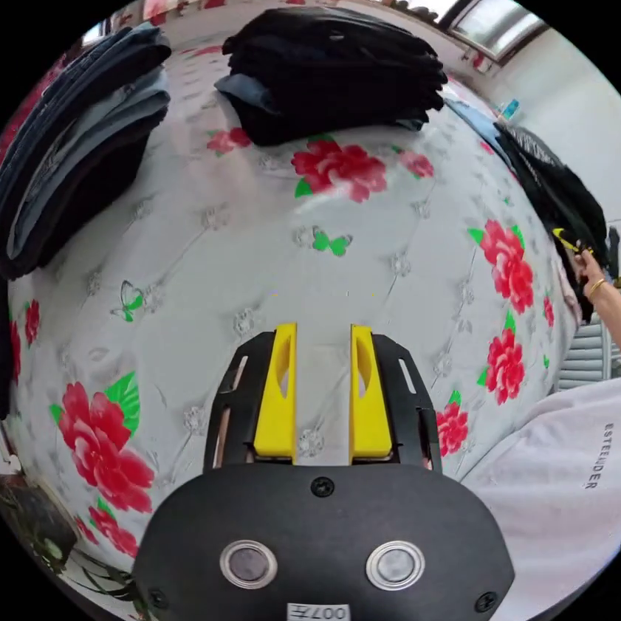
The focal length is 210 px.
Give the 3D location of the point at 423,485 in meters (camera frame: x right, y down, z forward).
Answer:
(0.031, 0.048, 0.039)

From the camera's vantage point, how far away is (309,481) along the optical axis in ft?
0.145

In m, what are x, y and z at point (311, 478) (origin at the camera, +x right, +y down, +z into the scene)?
(-0.001, 0.045, 0.045)

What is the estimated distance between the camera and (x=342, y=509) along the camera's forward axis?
0.121ft

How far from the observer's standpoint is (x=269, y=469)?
0.155 feet

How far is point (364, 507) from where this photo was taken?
3.6cm

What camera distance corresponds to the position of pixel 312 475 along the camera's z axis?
4.5 centimetres

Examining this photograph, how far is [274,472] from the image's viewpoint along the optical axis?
0.152 feet

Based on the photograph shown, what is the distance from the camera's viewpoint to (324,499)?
40 mm

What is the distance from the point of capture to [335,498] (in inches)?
1.55

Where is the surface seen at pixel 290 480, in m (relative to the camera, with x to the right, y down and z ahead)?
(-0.006, 0.046, 0.044)

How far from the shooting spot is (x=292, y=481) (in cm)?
4.4
